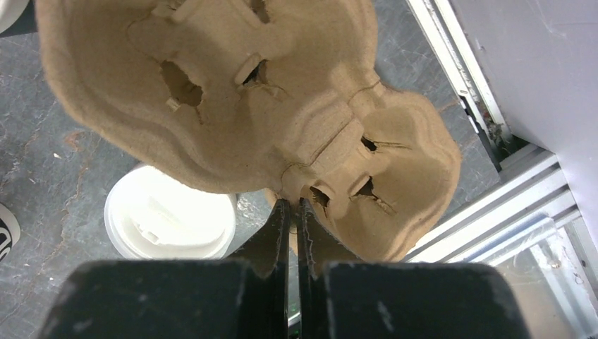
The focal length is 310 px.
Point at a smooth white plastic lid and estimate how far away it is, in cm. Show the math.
Location: (168, 220)
Edges: (104, 211), (234, 211)
Apparent size = 234 − 104 = 130 px
Physical size ≈ 9.0 cm
Depth = focal length × physical size ÷ apparent size = 310 × 9.0 ÷ 130 = 21.5 cm
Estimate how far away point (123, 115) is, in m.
0.093
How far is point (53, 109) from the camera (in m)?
0.226
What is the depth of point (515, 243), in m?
0.317
